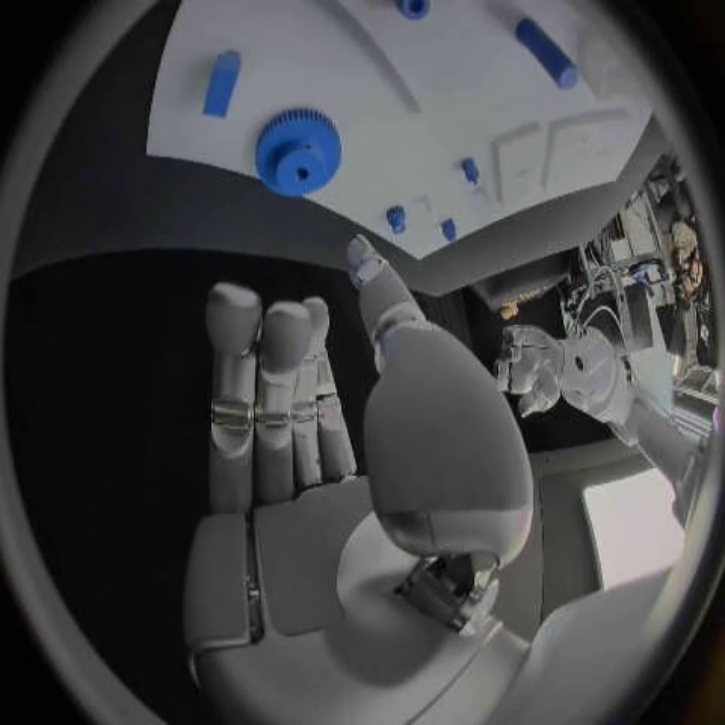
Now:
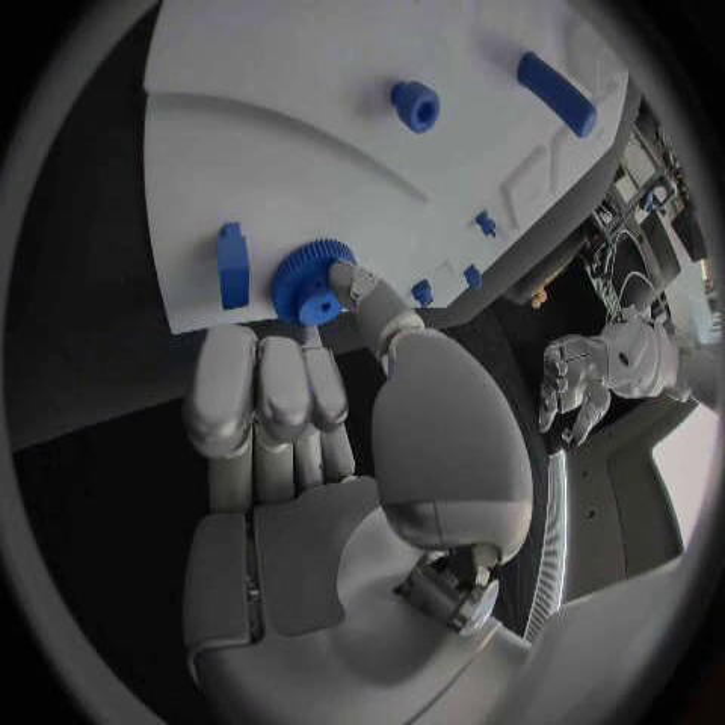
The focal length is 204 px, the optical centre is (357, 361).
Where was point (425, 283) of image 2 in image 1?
[400, 208]
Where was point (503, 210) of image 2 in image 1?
[491, 171]
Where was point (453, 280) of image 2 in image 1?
[429, 223]
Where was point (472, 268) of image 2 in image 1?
[450, 222]
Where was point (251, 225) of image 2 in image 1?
[248, 60]
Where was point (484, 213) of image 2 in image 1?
[470, 160]
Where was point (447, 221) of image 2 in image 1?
[433, 148]
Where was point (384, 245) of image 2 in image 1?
[367, 140]
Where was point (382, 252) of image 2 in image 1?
[364, 148]
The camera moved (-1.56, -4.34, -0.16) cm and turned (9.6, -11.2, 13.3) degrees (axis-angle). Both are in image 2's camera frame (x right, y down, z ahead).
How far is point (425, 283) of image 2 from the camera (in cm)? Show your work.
Same point in image 1: (400, 208)
Lens distortion: too large to triangulate
Estimated depth ≈ 21.1 cm
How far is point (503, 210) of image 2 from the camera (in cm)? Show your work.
Same point in image 1: (491, 171)
Lens distortion: too large to triangulate
Estimated depth ≈ 15.4 cm
